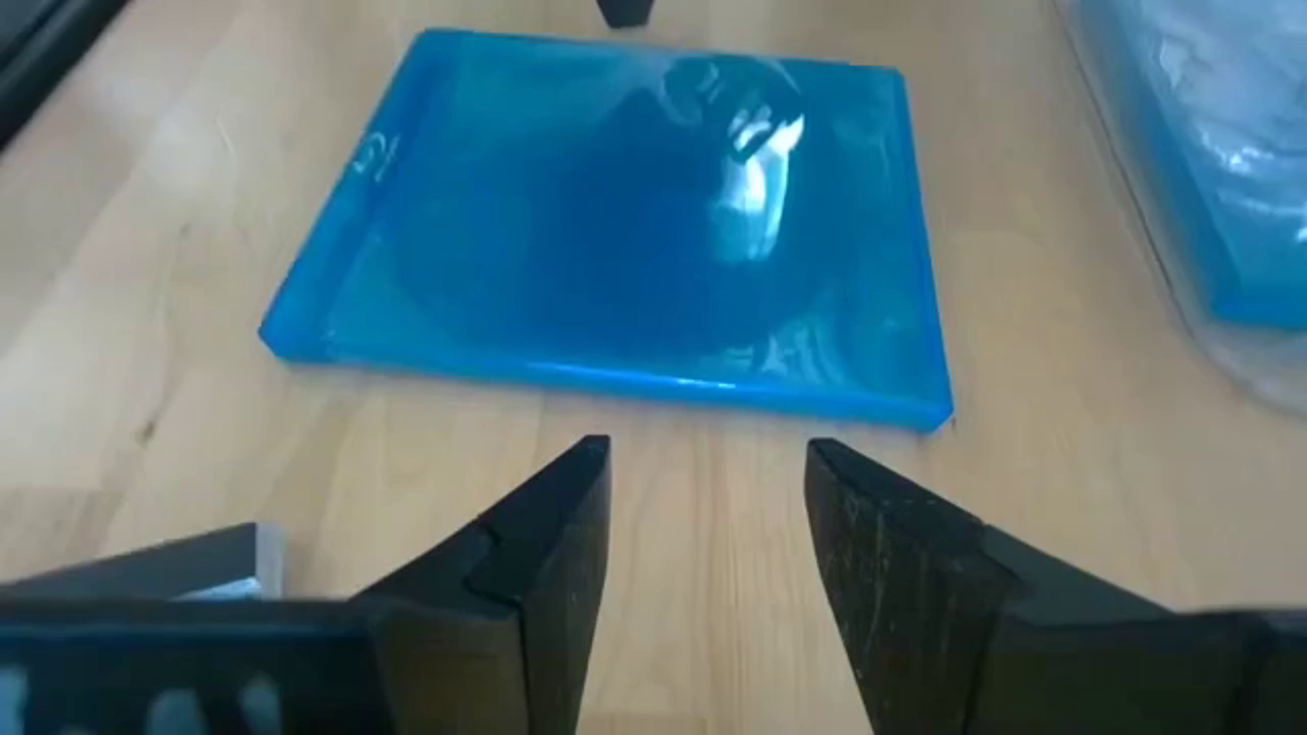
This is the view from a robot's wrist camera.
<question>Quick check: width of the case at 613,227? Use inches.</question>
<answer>7.2in</answer>
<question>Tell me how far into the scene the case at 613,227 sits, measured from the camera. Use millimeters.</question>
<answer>199mm</answer>
